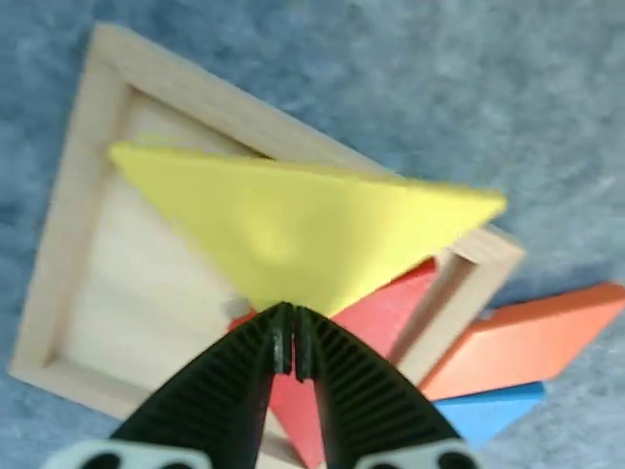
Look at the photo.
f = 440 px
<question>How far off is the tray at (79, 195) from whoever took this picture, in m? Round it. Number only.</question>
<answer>0.12</answer>
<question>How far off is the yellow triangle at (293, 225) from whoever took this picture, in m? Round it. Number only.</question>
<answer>0.12</answer>
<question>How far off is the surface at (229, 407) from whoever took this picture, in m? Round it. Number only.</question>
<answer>0.09</answer>
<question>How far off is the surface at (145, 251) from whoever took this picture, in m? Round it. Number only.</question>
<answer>0.13</answer>
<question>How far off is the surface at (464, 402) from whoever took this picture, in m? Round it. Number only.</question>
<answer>0.14</answer>
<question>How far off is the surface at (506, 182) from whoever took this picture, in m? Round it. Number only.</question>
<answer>0.12</answer>
